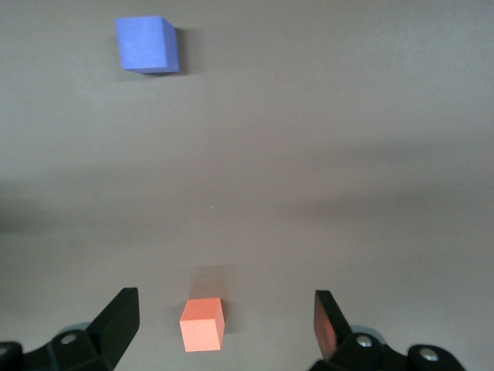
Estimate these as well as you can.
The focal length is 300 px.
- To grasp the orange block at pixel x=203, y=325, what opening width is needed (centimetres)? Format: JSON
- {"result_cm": 8.1}
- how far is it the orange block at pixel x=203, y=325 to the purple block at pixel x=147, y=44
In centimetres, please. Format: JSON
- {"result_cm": 43.0}
